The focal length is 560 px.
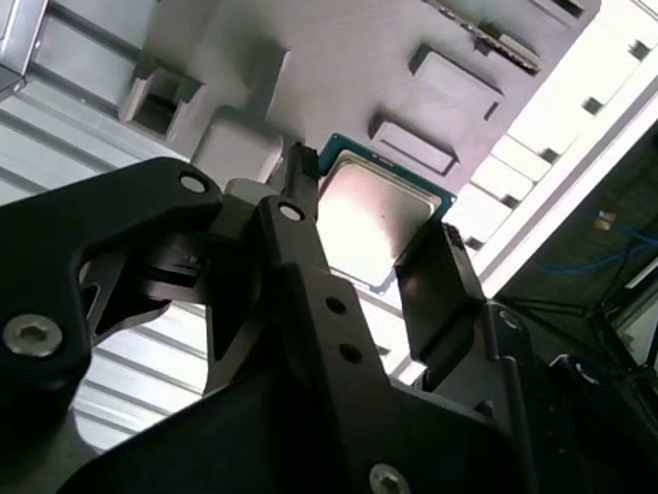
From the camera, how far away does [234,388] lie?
0.08 m

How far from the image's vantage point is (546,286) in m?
1.47

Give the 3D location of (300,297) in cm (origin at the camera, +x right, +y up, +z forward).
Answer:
(-0.4, -0.8, 8.6)

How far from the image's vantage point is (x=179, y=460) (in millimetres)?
63

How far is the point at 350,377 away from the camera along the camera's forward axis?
76 millimetres

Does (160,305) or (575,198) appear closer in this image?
(160,305)

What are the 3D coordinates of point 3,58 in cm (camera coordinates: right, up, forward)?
(-19.0, 11.0, 32.4)

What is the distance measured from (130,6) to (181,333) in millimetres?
245

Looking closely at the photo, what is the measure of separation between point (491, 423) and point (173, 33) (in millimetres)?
302

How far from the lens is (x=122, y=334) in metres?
0.45

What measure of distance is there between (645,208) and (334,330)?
148.2 cm

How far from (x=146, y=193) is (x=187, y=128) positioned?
270 millimetres

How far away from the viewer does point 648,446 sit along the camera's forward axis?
0.10 metres

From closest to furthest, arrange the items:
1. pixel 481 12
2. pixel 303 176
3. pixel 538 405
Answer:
pixel 538 405
pixel 303 176
pixel 481 12

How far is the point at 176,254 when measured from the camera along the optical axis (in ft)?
0.34

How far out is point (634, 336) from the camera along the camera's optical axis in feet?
4.47

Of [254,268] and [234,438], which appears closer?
[234,438]

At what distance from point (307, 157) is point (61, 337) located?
0.278 ft

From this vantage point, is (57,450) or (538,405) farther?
(538,405)

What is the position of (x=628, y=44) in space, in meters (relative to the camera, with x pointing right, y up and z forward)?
(0.180, 0.122, 0.335)

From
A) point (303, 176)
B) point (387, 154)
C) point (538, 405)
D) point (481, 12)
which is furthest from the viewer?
point (387, 154)

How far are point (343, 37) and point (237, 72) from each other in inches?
2.61

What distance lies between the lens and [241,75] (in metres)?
0.34
